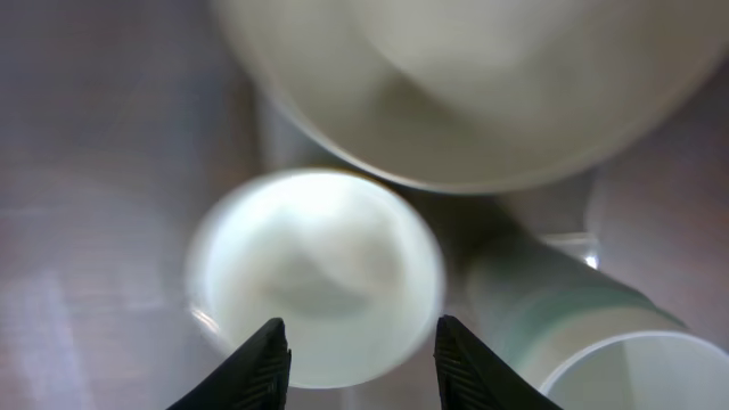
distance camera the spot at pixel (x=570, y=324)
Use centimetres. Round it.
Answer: The spot at pixel (x=570, y=324) sits 14 centimetres from the camera.
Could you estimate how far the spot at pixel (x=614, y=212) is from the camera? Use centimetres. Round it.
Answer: The range from the camera to the spot at pixel (x=614, y=212) is 24 centimetres.
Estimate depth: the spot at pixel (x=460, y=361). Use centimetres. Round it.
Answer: Seen from the camera, the spot at pixel (x=460, y=361) lies at a depth of 7 centimetres.
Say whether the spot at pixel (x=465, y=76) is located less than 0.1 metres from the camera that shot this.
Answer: no
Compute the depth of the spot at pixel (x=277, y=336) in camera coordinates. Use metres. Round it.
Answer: The spot at pixel (x=277, y=336) appears at a camera distance of 0.08 metres.
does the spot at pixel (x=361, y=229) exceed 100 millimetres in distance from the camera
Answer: yes
